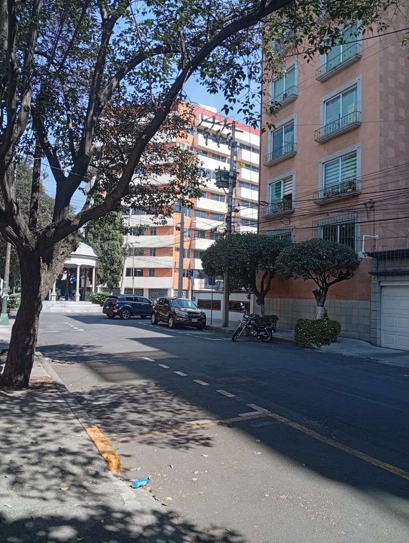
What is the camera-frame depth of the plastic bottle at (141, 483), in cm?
355.0
